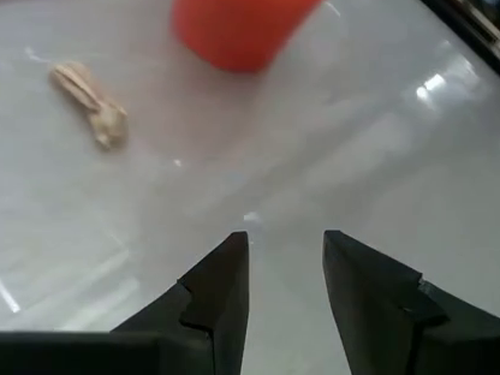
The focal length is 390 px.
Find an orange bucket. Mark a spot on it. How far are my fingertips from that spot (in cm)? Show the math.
Where the fingertips would meet: at (283, 253), depth ≈ 11.0 cm
Orange bucket: at (242, 3), depth ≈ 31.1 cm
Ahead = object depth − fingertip depth = 31.1 − 11.0 = 20.1 cm
Right of the fingertips ≈ -1.4 cm
Down from the fingertips ≈ -16.6 cm
Total distance = √(ahead² + right² + down²) = √(20.1² + (-1.4)² + (-16.6)²) = 26.1 cm
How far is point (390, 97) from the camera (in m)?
0.495
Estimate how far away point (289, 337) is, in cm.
27.4
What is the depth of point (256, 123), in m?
0.368
